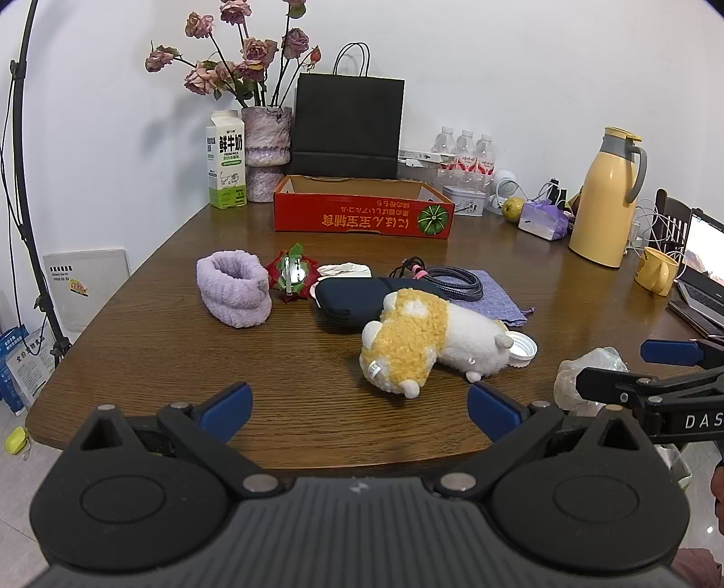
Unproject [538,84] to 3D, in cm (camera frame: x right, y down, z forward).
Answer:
(55.5, -67.7, 78.2)

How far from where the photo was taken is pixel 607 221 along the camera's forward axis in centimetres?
57.9

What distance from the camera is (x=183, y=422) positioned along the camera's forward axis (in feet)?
0.259

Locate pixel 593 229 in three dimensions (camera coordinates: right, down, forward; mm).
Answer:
(518, -162, 608)

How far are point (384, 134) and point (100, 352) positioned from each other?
0.730 m

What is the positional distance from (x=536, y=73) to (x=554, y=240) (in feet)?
1.825

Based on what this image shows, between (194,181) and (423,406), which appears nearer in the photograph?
(423,406)

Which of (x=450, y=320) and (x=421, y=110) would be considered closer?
(x=450, y=320)

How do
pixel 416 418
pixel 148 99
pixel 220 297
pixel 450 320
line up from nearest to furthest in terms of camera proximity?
pixel 416 418 → pixel 450 320 → pixel 220 297 → pixel 148 99

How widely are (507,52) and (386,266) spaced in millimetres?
831

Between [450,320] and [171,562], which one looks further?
[450,320]

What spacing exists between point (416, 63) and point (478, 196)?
1.357 ft

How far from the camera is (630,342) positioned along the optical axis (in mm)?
353

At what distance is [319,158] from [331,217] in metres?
0.264

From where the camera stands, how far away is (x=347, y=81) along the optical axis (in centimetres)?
67.6

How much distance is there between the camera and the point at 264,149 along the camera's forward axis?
71.6 centimetres

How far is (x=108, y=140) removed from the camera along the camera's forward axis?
2.358 ft

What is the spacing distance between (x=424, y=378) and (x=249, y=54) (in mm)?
687

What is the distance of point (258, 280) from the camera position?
31.4 centimetres

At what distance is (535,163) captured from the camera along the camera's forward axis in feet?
3.008

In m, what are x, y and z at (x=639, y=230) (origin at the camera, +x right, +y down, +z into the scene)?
(0.977, -0.250, 0.866)

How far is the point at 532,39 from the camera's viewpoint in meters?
0.701

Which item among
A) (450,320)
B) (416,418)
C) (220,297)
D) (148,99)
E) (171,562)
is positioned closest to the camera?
(171,562)
